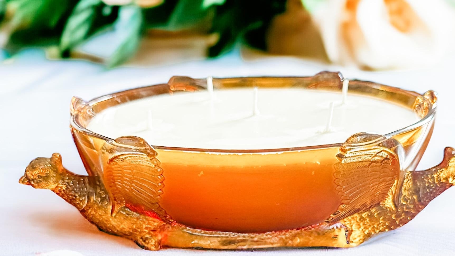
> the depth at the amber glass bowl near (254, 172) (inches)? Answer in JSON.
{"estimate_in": 20}
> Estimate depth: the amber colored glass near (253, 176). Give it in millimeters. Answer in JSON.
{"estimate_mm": 516}
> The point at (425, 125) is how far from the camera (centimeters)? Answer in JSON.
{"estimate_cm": 55}
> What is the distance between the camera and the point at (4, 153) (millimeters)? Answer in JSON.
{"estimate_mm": 675}
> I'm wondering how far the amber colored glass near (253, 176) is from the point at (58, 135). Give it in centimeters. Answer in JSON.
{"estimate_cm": 23}
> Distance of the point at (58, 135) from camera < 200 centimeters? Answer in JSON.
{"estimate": true}
